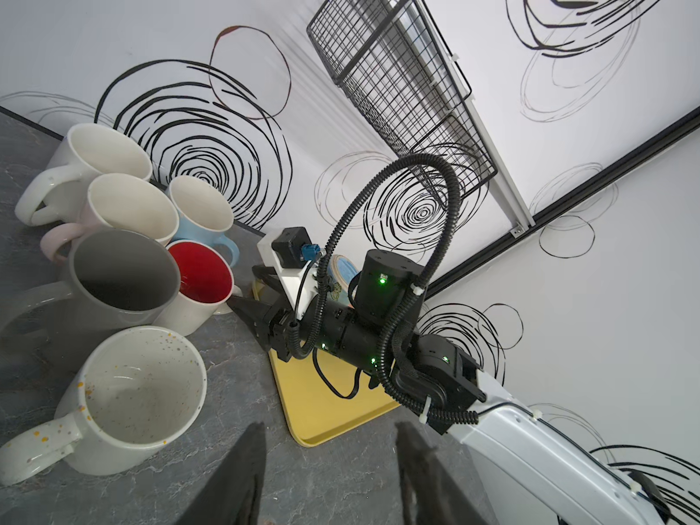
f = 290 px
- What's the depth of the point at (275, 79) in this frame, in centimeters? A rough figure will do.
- About 45 centimeters.
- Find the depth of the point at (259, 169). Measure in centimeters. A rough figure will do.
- About 54 centimeters.
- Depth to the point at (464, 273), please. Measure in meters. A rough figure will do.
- Roughly 0.96 meters.
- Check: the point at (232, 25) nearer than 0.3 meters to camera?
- No
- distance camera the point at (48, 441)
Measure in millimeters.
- Roughly 165 millimeters from the viewpoint.
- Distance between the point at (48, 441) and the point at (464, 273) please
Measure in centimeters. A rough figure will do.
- The distance is about 97 centimeters.
